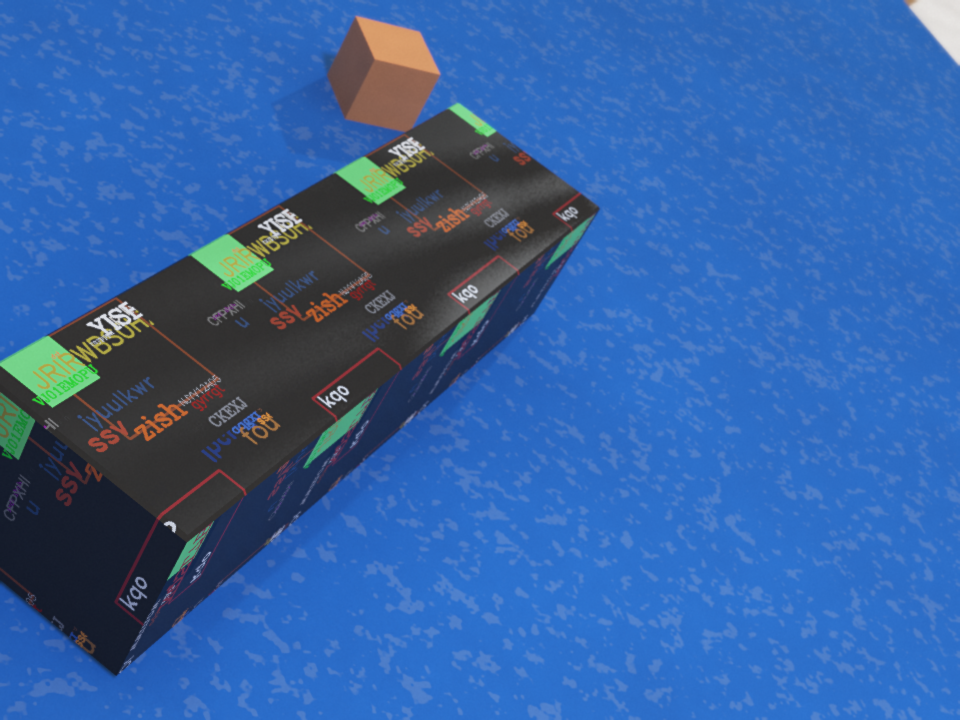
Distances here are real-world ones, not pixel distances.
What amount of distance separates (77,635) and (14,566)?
0.018m

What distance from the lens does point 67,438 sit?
30.3cm

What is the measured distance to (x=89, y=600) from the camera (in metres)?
0.316

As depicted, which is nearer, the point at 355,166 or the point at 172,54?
the point at 355,166

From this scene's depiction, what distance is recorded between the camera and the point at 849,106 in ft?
2.339

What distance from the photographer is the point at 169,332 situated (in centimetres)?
33.8

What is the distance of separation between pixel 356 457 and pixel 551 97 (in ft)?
0.782

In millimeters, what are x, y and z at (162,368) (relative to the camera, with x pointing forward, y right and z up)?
(329, -62, -2)

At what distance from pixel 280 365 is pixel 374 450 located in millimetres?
62

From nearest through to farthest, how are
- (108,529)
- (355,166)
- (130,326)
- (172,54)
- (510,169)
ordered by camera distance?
(108,529), (130,326), (355,166), (510,169), (172,54)

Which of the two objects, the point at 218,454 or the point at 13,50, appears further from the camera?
the point at 13,50

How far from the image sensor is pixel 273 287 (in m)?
0.364

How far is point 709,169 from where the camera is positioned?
605 millimetres

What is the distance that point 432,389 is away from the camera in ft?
1.367

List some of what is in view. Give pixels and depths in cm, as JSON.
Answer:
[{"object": "cube", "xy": [382, 74], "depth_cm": 50.7}]

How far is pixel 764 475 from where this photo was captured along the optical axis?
0.475 meters

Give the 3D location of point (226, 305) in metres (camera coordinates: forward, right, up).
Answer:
(0.352, -0.053, 0.011)

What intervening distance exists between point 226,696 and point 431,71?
9.48 inches
